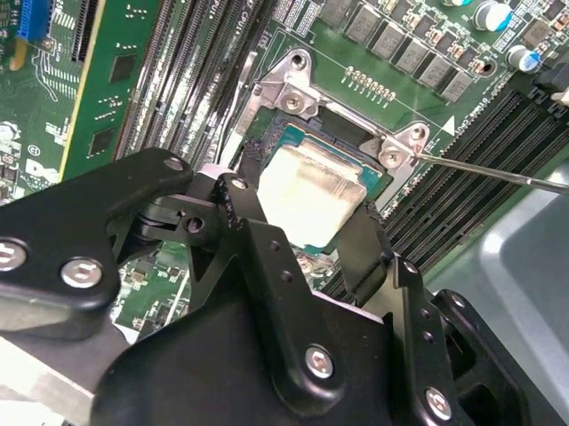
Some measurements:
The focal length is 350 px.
Judging from the image, how far is the point at [296, 351] from the point at [148, 51] (m)? Digits only. 0.114
Assess if the point at [148, 51] is at a larger distance from the camera than the point at [296, 351]. (yes/no) yes
Estimate depth: the point at [141, 86]. I need it in m. Digits only. 0.132
Guess how far the point at [237, 106] is from the lens. I need it in m. Digits only. 0.137
depth of the point at [502, 330]
I need it in m. Digits only. 0.144
Find the distance between the point at [187, 57] and the camera. I need it in m. Digits only. 0.127
